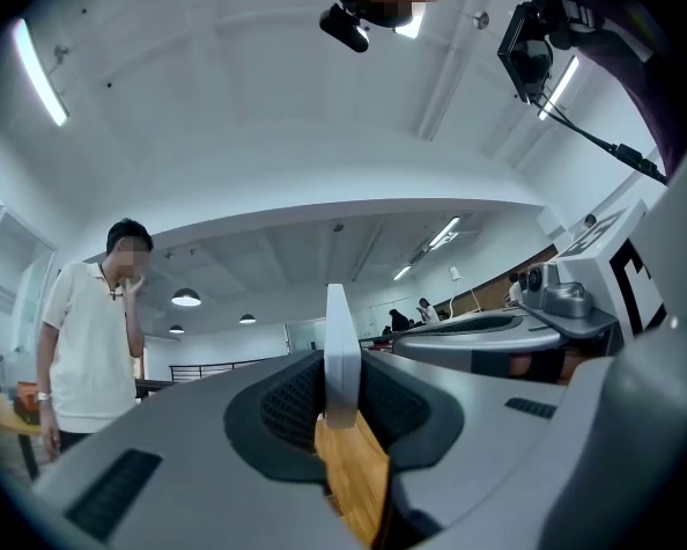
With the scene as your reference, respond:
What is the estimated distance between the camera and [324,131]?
1.751 metres

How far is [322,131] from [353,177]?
74.6 centimetres

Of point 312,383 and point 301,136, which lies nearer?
point 312,383

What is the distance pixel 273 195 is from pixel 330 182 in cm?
62.7

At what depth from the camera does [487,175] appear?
2267 millimetres

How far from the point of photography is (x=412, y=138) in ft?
6.500

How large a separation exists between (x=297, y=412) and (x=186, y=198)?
2.378 metres

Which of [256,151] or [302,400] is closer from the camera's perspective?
[302,400]

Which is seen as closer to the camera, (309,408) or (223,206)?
(309,408)

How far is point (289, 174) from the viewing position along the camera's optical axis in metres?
1.698

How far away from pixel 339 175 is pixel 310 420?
2091 mm

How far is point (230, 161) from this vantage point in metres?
1.568

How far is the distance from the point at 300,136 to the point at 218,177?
1.077m

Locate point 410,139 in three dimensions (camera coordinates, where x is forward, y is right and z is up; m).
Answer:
(1.974, 0.939, 1.880)

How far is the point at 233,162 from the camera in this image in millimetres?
1576

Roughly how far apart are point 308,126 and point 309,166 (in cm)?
58.6

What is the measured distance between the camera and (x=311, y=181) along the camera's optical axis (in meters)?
1.732

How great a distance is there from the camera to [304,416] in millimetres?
77

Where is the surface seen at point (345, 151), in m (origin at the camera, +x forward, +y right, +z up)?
(1.814, 0.026, 1.479)

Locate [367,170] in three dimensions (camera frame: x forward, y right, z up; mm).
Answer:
(1856, 284, 1225)

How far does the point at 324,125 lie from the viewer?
5.701 feet
